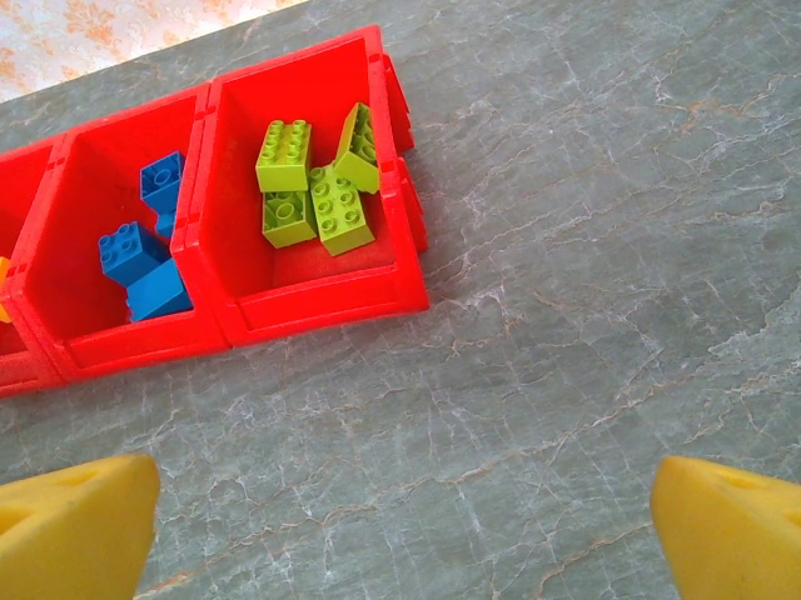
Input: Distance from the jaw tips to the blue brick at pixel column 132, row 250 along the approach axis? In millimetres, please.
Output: 241
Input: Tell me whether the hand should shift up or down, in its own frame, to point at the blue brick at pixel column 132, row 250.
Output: down
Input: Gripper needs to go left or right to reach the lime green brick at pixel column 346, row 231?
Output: left
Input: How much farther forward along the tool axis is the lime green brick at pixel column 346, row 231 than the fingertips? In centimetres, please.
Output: 22.9
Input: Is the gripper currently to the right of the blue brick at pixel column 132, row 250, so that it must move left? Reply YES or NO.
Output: YES.
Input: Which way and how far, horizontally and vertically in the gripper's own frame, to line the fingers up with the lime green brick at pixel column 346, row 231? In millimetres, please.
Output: 38 left and 27 down
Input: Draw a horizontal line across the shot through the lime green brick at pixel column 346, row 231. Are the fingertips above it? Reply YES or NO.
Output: NO.
